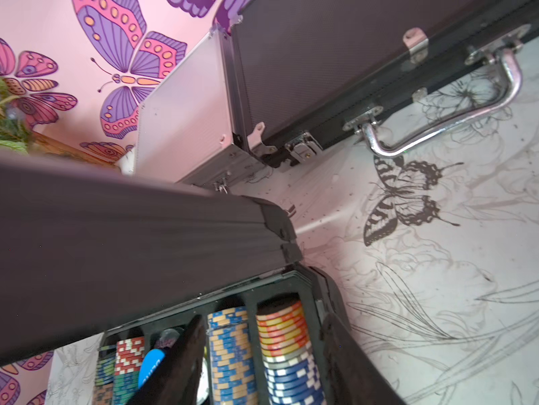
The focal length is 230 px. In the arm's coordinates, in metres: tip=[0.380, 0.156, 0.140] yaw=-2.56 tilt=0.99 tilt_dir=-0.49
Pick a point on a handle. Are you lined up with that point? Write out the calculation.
Handle: pixel (505, 56)
Where the gripper would land if it went straight down: (353, 310)
Error right in the image ≈ 0.130 m
Error up in the image ≈ 0.156 m
Image right, in the arm's axes = (cos(yaw), sin(yaw)) = (cos(-2.56), sin(-2.56)) = (-0.836, -0.549)
Image up, in the arm's axes = (-sin(yaw), cos(yaw)) = (0.549, -0.836)
Move = error right * image right + error up * image up = 0.130 * (-0.836, -0.549) + 0.156 * (0.549, -0.836) = (-0.023, -0.202) m
Target = tip + move = (0.380, 0.156) + (-0.023, -0.202) = (0.357, -0.046) m
Length of the move = sqrt((-0.023)^2 + (-0.202)^2) = 0.203 m
Lined up (within 0.02 m)? 0.203 >= 0.02, so no
